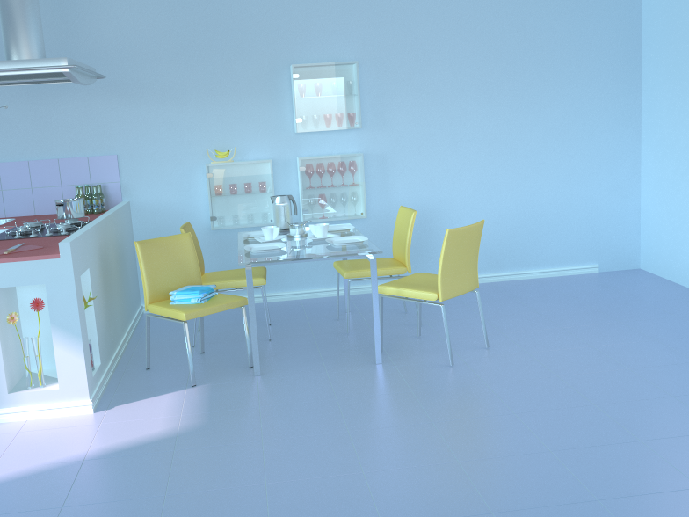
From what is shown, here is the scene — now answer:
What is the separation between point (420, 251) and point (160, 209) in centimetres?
189

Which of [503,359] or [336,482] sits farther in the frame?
[503,359]

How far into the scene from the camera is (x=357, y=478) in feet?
9.09

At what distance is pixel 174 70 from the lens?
208 inches

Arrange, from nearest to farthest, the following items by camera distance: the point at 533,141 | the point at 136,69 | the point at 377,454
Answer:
the point at 377,454 < the point at 136,69 < the point at 533,141

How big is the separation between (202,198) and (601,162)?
2.93 metres

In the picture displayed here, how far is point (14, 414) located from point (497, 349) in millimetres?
2423

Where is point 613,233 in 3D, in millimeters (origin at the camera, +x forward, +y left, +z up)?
(5896, -2028, 188)

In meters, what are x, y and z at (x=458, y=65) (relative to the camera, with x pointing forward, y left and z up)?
(5.53, -0.80, 1.36)

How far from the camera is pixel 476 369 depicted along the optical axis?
12.7ft

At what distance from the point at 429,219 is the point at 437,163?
40 centimetres

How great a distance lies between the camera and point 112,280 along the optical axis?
14.5 feet

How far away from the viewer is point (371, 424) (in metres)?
3.26

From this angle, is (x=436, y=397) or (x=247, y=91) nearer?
(x=436, y=397)

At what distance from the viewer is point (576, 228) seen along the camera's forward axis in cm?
585

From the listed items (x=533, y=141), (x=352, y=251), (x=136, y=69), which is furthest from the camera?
(x=533, y=141)

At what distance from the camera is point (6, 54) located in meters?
4.12

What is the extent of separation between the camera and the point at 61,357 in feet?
11.6

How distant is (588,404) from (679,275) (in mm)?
2458

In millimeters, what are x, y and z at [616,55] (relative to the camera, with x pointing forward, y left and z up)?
(5672, -1967, 1465)

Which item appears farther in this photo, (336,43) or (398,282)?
(336,43)

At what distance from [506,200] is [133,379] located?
120 inches

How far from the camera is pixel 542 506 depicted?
8.22 ft
